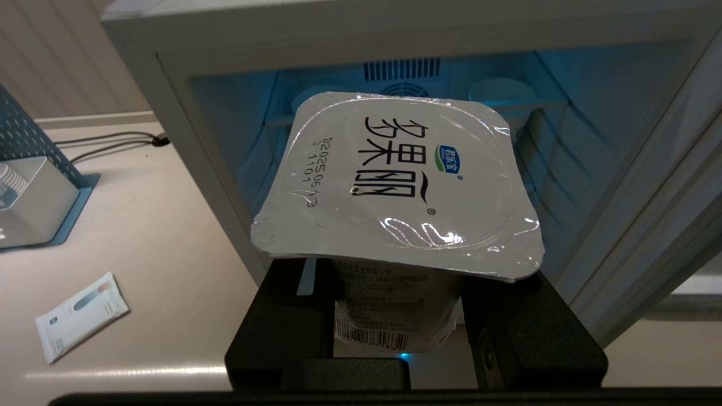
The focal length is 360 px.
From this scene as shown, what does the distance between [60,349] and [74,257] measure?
191mm

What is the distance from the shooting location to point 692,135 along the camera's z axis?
20.0cm

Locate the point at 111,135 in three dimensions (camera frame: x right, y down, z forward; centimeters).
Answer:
(-63.5, -17.5, 91.9)

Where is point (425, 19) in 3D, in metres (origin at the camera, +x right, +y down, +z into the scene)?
(0.036, -0.104, 0.203)

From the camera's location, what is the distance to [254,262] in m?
0.38

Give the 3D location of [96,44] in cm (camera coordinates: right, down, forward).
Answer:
(-59.5, -35.9, 81.1)

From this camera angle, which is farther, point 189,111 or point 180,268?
point 180,268

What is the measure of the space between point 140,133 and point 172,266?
1.483 ft

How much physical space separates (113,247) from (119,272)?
0.07 meters

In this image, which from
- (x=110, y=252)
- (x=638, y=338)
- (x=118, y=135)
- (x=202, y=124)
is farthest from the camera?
(x=118, y=135)

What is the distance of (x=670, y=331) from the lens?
0.51 meters

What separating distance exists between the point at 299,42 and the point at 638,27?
19.2 cm

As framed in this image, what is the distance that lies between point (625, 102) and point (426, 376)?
403 millimetres

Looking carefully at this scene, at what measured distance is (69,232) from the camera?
0.72 meters

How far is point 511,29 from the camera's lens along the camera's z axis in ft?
0.68

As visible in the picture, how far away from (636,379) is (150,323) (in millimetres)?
714

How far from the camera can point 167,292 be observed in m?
0.61

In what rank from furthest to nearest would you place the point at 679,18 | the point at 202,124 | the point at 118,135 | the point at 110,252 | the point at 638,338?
the point at 118,135 → the point at 110,252 → the point at 638,338 → the point at 202,124 → the point at 679,18

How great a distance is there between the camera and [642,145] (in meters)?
0.25

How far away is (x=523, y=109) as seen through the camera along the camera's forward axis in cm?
36.3

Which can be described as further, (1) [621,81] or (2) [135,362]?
(2) [135,362]

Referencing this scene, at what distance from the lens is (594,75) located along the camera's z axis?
0.29 meters

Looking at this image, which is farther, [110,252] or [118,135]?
[118,135]
